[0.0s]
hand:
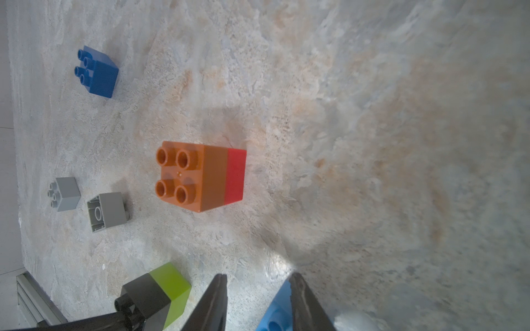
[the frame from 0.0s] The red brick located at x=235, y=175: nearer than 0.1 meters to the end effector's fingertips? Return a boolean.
True
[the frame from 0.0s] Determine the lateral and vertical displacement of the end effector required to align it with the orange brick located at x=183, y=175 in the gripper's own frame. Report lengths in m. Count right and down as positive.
-0.040, -0.043
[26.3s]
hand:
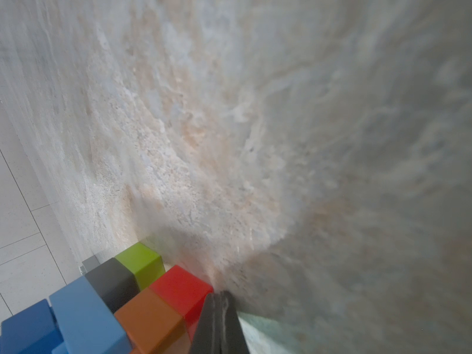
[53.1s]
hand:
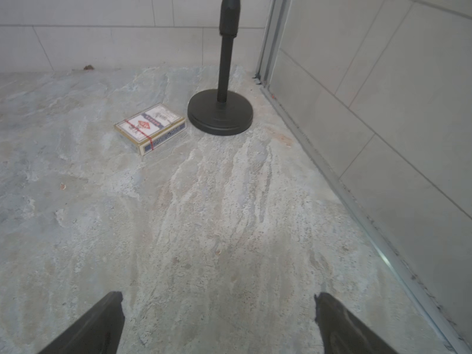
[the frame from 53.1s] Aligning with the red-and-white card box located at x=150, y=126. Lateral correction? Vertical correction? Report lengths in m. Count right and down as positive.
-0.103, -0.029
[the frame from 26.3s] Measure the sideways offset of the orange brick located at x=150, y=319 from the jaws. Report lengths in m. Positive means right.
-0.029
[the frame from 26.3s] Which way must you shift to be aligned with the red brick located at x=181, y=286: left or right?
left
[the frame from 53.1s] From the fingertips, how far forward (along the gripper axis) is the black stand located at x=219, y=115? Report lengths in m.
0.289
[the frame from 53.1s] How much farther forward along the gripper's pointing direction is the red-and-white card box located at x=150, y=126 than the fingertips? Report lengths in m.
0.242
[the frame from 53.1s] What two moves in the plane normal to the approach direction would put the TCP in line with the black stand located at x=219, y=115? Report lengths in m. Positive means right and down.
0.002, -0.037
